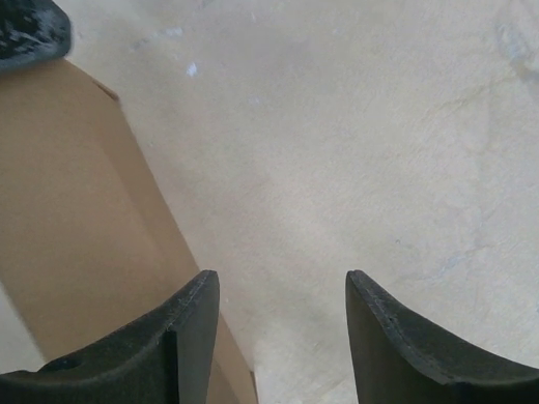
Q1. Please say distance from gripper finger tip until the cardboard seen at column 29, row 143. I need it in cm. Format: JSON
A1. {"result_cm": 9.0}

